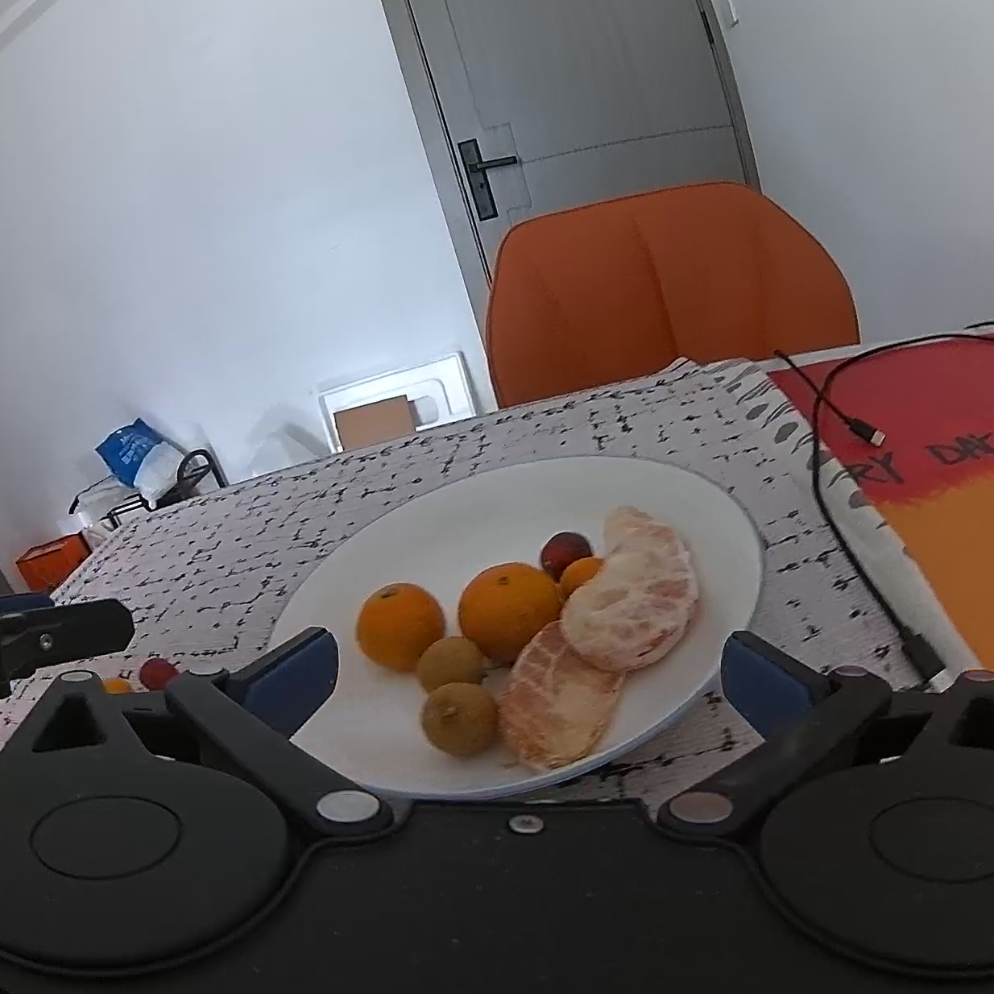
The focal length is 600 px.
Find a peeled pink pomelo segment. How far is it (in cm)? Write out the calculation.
Position in the image: (627, 618)
Edges: (594, 577), (689, 622)
Size in pixels = sqrt((689 - 594)^2 + (622 - 577)^2) = 105 px
Actual size: about 3.9 cm
Distance = focal length * actual size / size in pixels = 600 * 3.9 / 105 = 22.3 cm
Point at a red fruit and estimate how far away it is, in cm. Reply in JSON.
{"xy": [565, 548], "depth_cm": 26.0}
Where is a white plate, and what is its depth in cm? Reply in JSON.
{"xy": [498, 515], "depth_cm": 31.0}
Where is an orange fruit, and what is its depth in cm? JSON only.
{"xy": [399, 621], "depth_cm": 23.7}
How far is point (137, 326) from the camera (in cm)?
165.6
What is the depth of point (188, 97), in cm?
132.2
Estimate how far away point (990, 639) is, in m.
0.176
